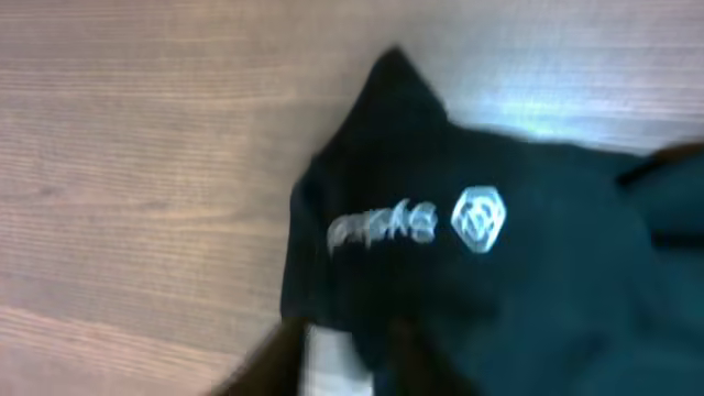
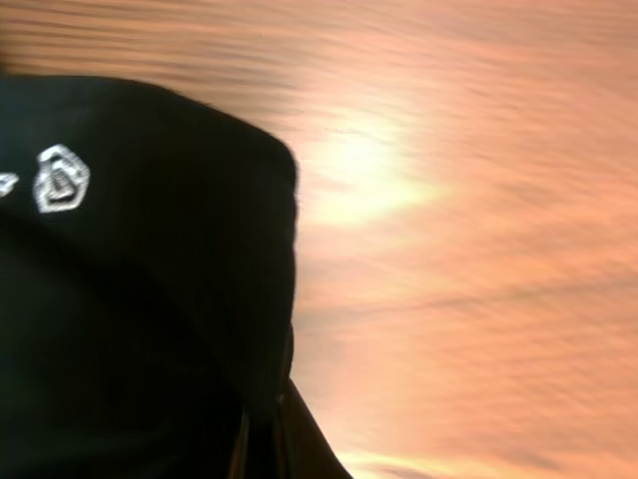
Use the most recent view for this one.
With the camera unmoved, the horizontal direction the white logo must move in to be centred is right.
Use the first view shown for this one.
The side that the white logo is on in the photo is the right.
